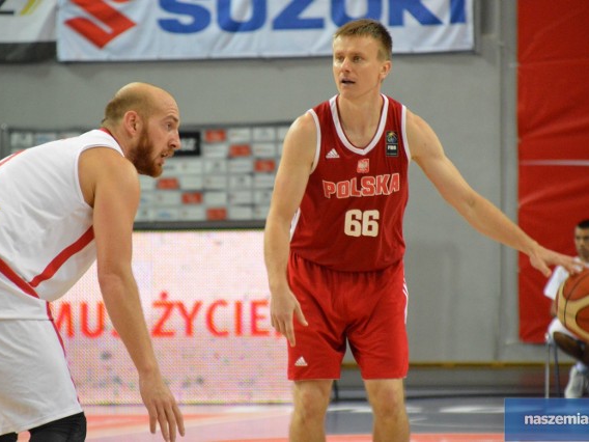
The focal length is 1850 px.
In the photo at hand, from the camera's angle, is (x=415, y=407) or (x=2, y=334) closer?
(x=2, y=334)

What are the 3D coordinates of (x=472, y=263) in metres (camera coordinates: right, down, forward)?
(1.71, 0.40, 17.82)

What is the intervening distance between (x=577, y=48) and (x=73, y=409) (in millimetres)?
13041

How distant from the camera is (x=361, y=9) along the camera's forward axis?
17.7 meters

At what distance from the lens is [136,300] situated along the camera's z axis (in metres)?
5.11

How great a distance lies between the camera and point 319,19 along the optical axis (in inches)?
702

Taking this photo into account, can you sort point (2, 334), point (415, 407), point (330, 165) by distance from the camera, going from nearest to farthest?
point (2, 334)
point (330, 165)
point (415, 407)

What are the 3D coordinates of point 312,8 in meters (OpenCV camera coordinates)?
(0.17, -2.04, 17.84)

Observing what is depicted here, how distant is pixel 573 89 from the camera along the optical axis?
17395 mm

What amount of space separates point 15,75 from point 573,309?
9726mm

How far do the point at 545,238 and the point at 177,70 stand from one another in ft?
13.2

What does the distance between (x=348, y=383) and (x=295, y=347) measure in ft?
32.8

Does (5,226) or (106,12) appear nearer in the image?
(5,226)

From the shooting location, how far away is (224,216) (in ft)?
58.2

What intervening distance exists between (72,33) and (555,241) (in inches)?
203

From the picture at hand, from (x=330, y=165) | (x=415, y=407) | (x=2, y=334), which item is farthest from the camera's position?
(x=415, y=407)

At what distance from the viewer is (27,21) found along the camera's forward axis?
18418 mm

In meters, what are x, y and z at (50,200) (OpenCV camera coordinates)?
(-0.68, -0.06, 5.18)

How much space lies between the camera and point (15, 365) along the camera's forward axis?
194 inches

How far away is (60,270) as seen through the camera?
5300 millimetres

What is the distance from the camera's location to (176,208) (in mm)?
17802

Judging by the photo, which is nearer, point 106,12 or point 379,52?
point 379,52

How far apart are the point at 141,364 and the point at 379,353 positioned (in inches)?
119
